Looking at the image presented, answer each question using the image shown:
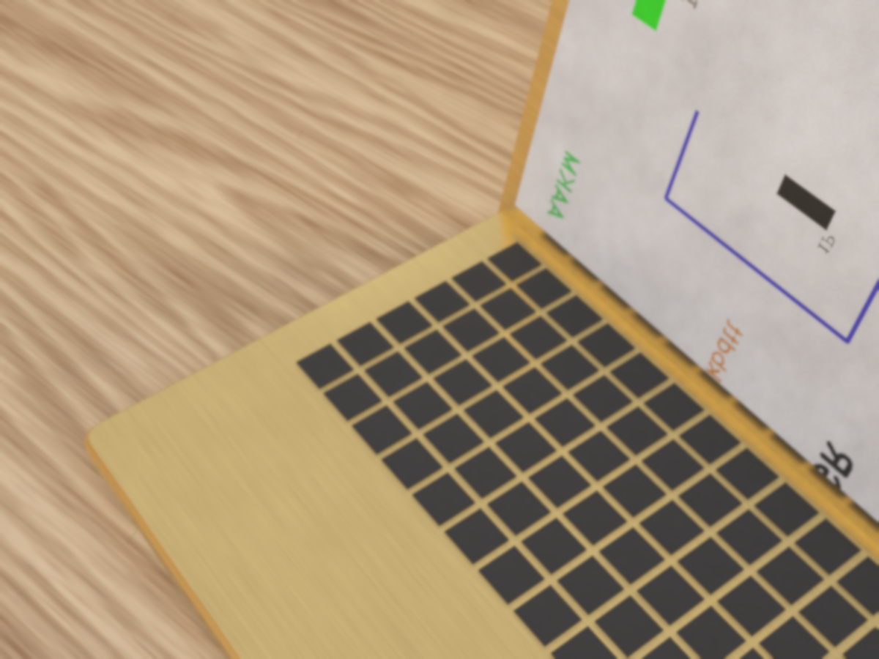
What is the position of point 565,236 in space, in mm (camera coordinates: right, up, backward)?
(52, 38, -508)

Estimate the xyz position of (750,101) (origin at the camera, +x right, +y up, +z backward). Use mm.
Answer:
(104, 76, -413)

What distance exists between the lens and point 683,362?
47.7 centimetres

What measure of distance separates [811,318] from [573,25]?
142mm

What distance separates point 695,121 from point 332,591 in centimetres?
20.5

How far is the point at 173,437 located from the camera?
0.46 m

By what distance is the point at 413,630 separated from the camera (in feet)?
1.33

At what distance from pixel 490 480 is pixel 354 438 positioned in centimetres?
5.3

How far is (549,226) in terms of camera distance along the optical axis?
1.687ft

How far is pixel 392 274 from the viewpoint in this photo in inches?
20.14

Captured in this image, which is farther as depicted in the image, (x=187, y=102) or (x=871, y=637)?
(x=187, y=102)

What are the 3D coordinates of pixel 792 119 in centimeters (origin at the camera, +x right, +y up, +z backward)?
(11.5, 6.8, -40.1)

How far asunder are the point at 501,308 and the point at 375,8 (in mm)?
234

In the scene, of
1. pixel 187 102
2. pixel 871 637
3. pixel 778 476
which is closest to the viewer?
pixel 871 637

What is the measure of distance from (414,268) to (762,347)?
0.488 ft

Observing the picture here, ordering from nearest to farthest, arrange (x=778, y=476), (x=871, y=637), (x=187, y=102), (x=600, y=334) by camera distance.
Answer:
(x=871, y=637) < (x=778, y=476) < (x=600, y=334) < (x=187, y=102)

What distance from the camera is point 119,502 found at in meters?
0.45

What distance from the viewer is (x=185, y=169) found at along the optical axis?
57.0cm

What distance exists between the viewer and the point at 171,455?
0.45 meters

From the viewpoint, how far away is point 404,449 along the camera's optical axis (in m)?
0.45

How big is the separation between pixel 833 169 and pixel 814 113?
0.02m

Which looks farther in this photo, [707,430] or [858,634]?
[707,430]

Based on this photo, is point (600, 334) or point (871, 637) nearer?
point (871, 637)
